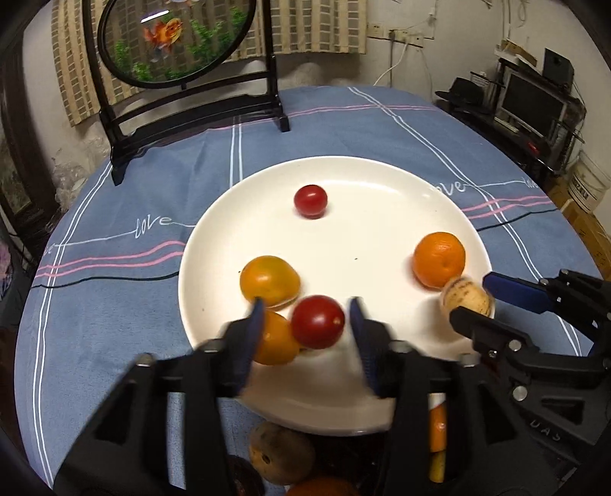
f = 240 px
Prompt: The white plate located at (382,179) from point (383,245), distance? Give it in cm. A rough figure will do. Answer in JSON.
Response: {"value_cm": 8}

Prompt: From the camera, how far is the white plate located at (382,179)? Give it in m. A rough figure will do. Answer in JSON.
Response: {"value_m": 0.24}

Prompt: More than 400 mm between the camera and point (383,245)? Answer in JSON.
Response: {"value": false}

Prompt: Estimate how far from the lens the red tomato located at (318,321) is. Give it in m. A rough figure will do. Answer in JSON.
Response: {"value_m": 0.12}

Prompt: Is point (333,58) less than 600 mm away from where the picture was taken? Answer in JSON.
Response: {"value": false}

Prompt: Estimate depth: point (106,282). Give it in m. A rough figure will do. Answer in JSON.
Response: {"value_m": 0.18}

